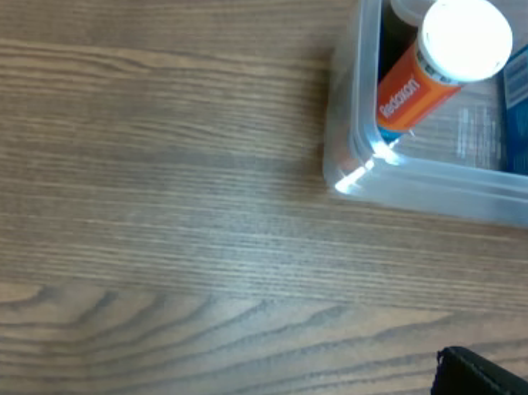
The width across the white cap at x=464, y=33 works out to 0.034 meters.
The z-distance from the camera to the white cap at x=464, y=33 is 0.171 meters.
